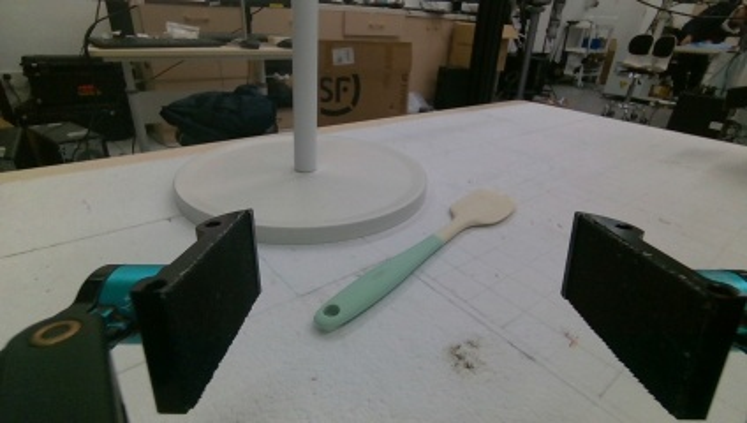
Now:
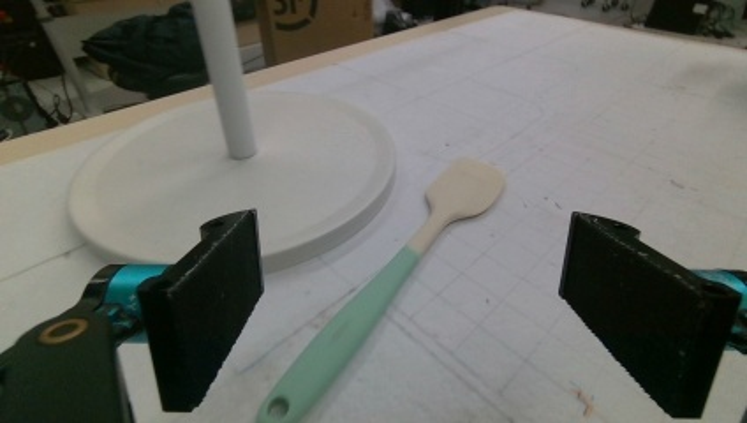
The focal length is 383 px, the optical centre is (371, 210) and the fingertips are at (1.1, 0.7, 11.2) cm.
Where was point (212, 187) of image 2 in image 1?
[281, 187]
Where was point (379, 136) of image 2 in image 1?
[414, 168]
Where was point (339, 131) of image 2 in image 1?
[381, 162]
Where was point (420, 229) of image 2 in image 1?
[444, 227]
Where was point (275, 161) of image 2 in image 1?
[330, 176]
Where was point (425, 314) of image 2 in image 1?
[446, 278]
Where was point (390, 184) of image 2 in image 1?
[421, 197]
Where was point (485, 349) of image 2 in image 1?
[492, 302]
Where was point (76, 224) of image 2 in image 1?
[180, 199]
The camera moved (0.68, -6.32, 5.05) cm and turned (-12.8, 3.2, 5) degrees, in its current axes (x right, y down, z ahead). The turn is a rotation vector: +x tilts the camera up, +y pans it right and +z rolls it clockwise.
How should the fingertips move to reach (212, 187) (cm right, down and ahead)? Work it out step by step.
In image 1: (281, 187)
Lens distortion: small
With the camera's turn undone = (281, 187) rotated by (12.8, -3.2, -5) degrees = (249, 107)
Disparity in y = 107 − 187 = -80 px
Pixels from centre = 107 − 210 = -103 px
Depth = (focal length × move down − pixels from centre × move ahead) ÷ disparity = (383 × (-6.32) − (-103) × 5.05) ÷ (-80) = (-2420.56 − (-520.15)) ÷ (-80) = -1900.41 ÷ (-80) = 23.8 cm
Right of the camera = (x − centre x) × depth ÷ focal length = (212 − 371) × 23.8 ÷ 383 = -9.9 cm
Down from the camera = (y − centre y) × depth ÷ focal length = (187 − 210) × 23.8 ÷ 383 = -1.4 cm
Offset = (right, down, depth) − fingertips = (-9.9, -1.4, 23.8) − (1.1, 0.7, 11.2) = (-11.0, -2.1, 12.6) cm
Between the fingers? no
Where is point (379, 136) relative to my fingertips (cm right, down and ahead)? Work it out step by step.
In image 1: (414, 168)
Lens distortion: small
With the camera's turn undone = (414, 168) rotated by (12.8, -3.2, -5) degrees = (386, 75)
Disparity in y = 75 − 136 = -61 px
Pixels from centre = 75 − 210 = -135 px
Depth = (focal length × move down − pixels from centre × move ahead) ÷ disparity = (383 × (-6.32) − (-135) × 5.05) ÷ (-61) = (-2420.56 − (-681.75)) ÷ (-61) = -1738.81 ÷ (-61) = 28.5 cm
Right of the camera = (x − centre x) × depth ÷ focal length = (379 − 371) × 28.5 ÷ 383 = 0.6 cm
Down from the camera = (y − centre y) × depth ÷ focal length = (136 − 210) × 28.5 ÷ 383 = -5.5 cm
Offset = (right, down, depth) − fingertips = (0.6, -5.5, 28.5) − (1.1, 0.7, 11.2) = (-0.5, -6.2, 17.3) cm
Between the fingers? no
